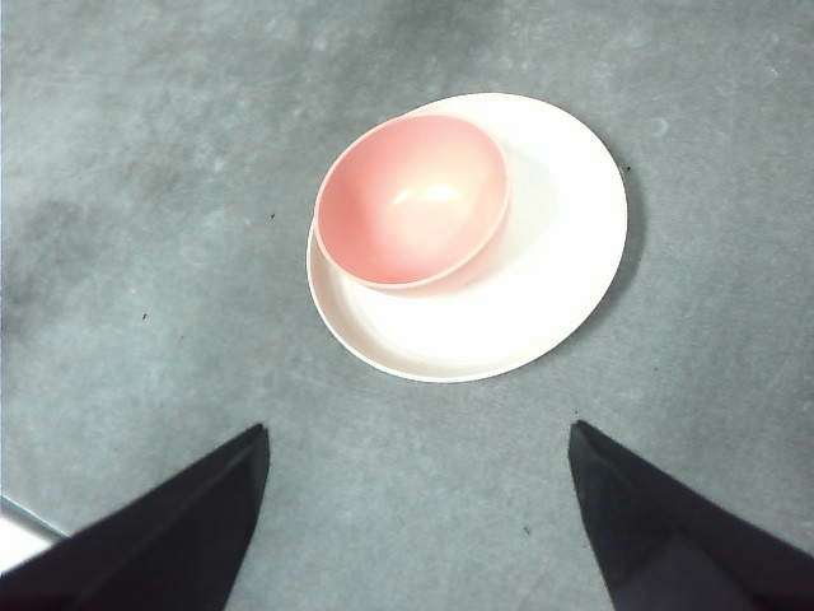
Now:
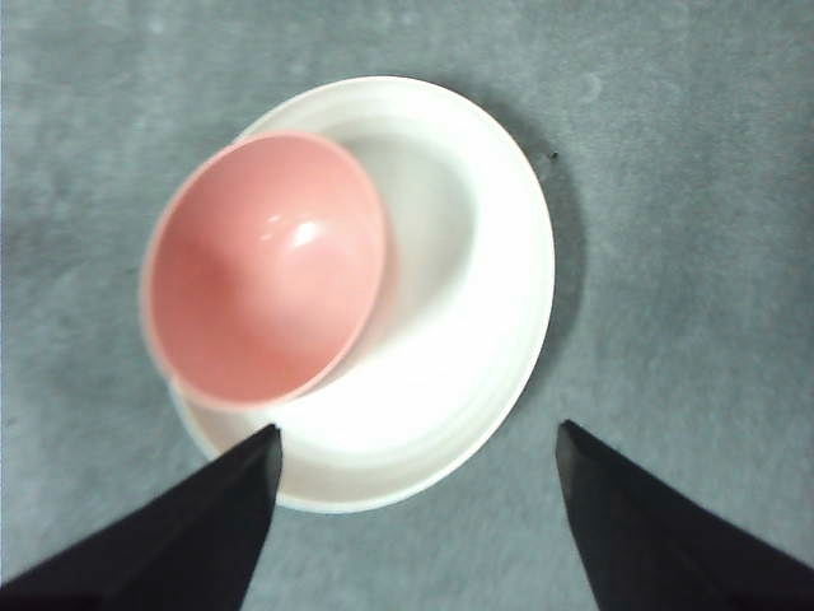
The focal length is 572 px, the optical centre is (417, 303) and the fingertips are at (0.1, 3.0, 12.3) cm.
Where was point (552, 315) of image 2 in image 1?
[616, 273]
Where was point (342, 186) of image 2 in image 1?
[478, 159]
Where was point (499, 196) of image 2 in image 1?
[587, 186]
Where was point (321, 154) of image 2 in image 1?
[469, 132]
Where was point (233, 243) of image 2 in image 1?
[375, 190]
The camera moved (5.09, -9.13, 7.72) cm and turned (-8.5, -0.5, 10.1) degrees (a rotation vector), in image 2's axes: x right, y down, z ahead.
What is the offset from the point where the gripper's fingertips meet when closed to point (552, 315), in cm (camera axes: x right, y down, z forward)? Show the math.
Same point in image 1: (616, 273)
Lens distortion: small
Corrected for the turn = (616, 273) rotated by (8.5, 0.5, -10.1) degrees = (610, 151)
Shift in y = 151 - 315 = -164 px
Pixels from centre = 151 - 303 = -152 px
Depth = (focal length * move down - pixels from centre * move ahead) / shift = (572 * (-9.13) - (-152) * 7.72) / (-164) = (-5222.36 - (-1173.44)) / (-164) = -4048.92 / (-164) = 24.7 cm
Right of the camera = (x - centre x) * depth / focal length = (552 - 417) * 24.7 / 572 = 5.8 cm
Down from the camera = (y - centre y) * depth / focal length = (315 - 303) * 24.7 / 572 = 0.5 cm
Offset = (right, down, depth) - fingertips = (5.8, 0.5, 24.7) - (0.1, 3.0, 12.3) = (5.7, -2.5, 12.4) cm
Would the fingertips close on that exact spot? no
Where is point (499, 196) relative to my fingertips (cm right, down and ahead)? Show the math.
Same point in image 1: (587, 186)
Lens distortion: small
Corrected for the turn = (587, 186) rotated by (8.5, 0.5, -10.1) degrees = (569, 64)
Shift in y = 64 - 196 = -132 px
Pixels from centre = 64 - 303 = -239 px
Depth = (focal length * move down - pixels from centre * move ahead) / shift = (572 * (-9.13) - (-239) * 7.72) / (-132) = (-5222.36 - (-1845.08)) / (-132) = -3377.28 / (-132) = 25.6 cm
Right of the camera = (x - centre x) * depth / focal length = (499 - 417) * 25.6 / 572 = 3.7 cm
Down from the camera = (y - centre y) * depth / focal length = (196 - 303) * 25.6 / 572 = -4.8 cm
Offset = (right, down, depth) - fingertips = (3.7, -4.8, 25.6) - (0.1, 3.0, 12.3) = (3.6, -7.8, 13.3) cm
Would the fingertips close on that exact spot? no
